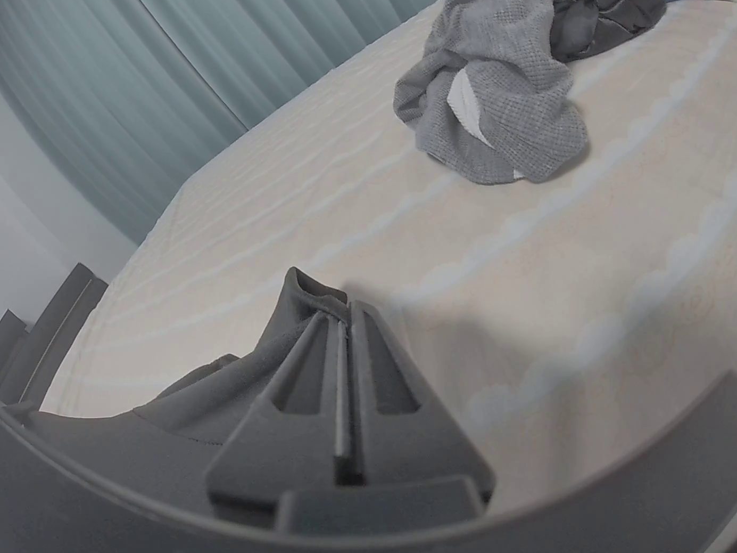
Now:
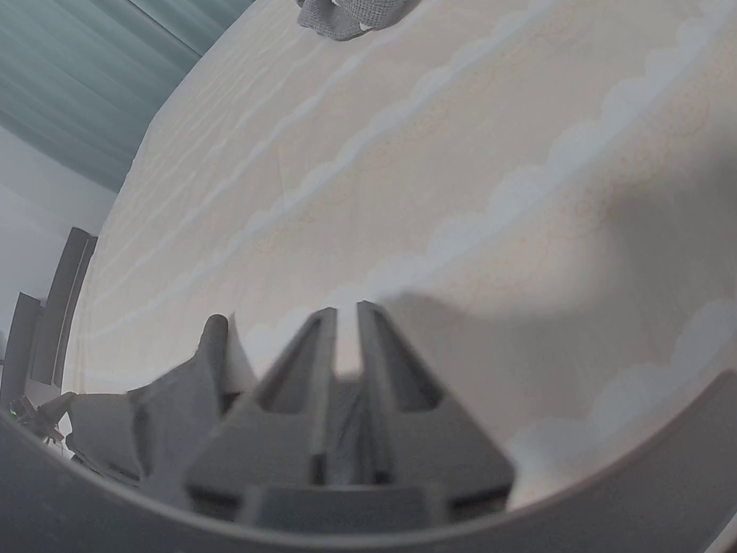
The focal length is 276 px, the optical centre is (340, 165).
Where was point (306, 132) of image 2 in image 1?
[458, 323]
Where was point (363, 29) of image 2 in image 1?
[515, 177]
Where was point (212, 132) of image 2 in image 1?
[273, 247]
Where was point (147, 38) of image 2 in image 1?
[196, 99]
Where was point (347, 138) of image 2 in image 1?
[537, 355]
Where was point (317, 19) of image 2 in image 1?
[449, 150]
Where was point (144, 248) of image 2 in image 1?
[164, 362]
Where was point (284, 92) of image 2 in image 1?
[398, 237]
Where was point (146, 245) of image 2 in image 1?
[167, 360]
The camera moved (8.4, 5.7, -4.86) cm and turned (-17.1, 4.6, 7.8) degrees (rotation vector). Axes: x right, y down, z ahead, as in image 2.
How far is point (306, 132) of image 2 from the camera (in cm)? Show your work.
Same point in image 1: (458, 323)
Lens distortion: too large to triangulate
Estimated depth ≈ 19.9 cm
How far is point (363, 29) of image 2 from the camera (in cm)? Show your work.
Same point in image 1: (515, 177)
Lens distortion: too large to triangulate
Estimated depth ≈ 21.9 cm
